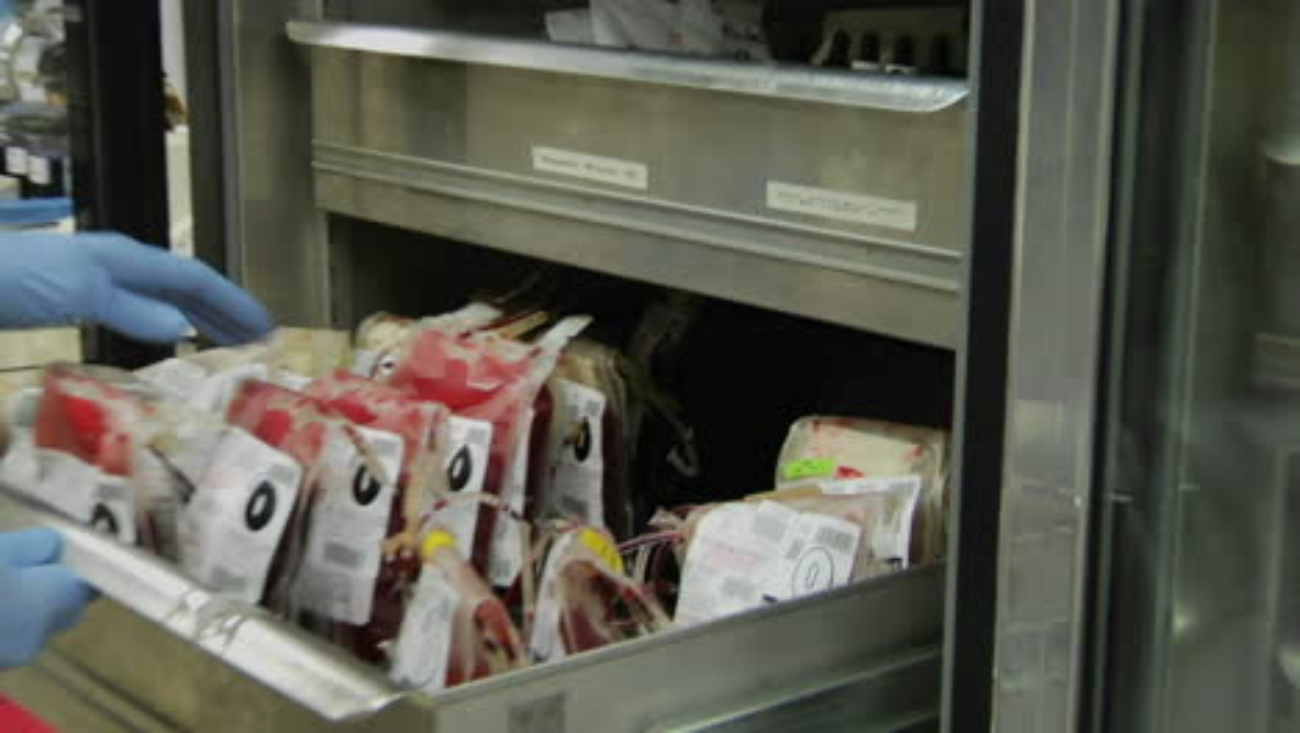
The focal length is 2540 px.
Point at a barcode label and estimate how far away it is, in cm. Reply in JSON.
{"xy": [237, 515], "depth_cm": 160.5}
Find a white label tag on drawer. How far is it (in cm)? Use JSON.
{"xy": [843, 206], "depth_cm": 165.6}
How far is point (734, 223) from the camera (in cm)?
173.8
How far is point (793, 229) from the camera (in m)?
1.695
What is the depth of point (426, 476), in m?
1.644
